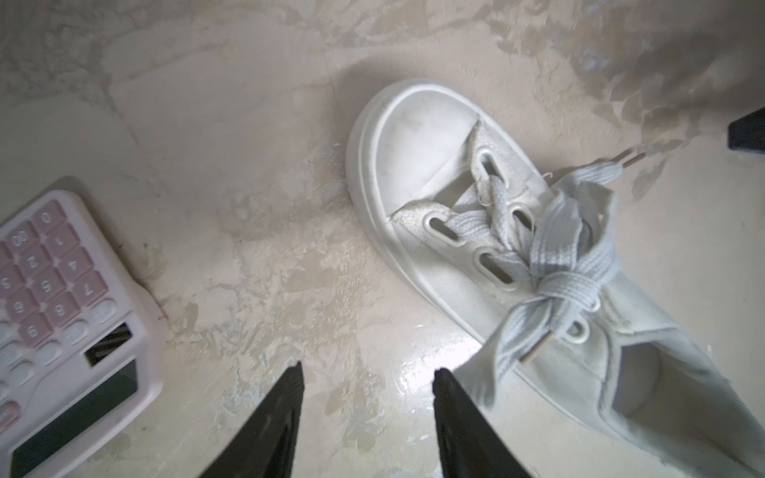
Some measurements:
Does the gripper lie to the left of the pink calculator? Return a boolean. false
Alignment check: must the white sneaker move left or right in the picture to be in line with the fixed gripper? left
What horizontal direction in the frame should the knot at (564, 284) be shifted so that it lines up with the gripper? left
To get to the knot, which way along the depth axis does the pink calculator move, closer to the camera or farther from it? closer
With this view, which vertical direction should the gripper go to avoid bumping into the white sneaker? down
